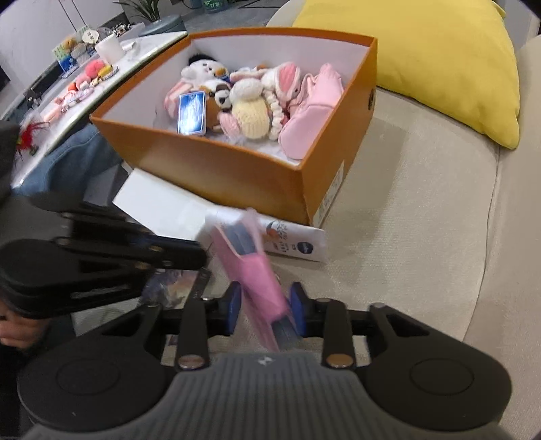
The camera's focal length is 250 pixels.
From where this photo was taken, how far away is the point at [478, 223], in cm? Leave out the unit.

22.3

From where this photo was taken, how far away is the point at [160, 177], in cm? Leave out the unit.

29.0

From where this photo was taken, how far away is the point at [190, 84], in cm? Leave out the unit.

31.1

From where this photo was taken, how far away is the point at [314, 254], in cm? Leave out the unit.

22.3

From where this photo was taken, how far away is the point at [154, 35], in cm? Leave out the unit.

74.7

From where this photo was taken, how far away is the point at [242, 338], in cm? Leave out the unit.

21.7

